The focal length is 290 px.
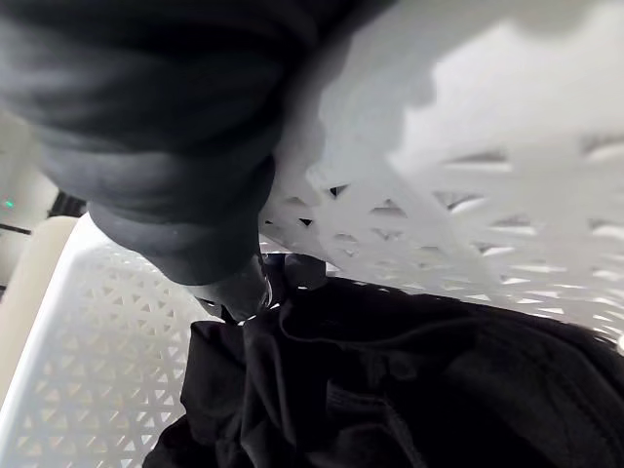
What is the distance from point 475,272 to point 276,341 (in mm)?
93

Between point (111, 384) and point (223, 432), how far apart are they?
0.08 meters

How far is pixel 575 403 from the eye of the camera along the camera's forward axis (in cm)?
11.6

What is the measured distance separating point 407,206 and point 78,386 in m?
0.22

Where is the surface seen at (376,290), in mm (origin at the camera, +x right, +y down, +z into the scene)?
(37, 23, 149)

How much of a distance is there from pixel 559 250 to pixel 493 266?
0.70 inches

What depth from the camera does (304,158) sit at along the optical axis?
65 mm

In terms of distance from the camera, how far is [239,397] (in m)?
0.18

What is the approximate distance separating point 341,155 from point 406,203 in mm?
19

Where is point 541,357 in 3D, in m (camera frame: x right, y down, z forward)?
(0.103, 0.049, 0.128)

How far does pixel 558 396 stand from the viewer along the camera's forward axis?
0.12m

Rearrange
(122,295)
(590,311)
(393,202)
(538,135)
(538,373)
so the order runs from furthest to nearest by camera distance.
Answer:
(122,295), (538,373), (590,311), (393,202), (538,135)

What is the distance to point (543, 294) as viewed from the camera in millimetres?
96

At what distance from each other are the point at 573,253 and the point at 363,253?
5.3cm

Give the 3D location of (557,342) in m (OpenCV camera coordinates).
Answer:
(0.108, 0.042, 0.126)

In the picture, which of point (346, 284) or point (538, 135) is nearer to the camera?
point (538, 135)

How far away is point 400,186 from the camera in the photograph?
63 mm

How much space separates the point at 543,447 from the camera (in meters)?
0.12

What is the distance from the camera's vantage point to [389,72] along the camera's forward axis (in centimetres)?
4.3

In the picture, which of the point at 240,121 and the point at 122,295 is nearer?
the point at 240,121

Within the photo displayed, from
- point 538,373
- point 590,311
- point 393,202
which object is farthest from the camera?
point 538,373

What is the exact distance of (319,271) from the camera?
0.396ft
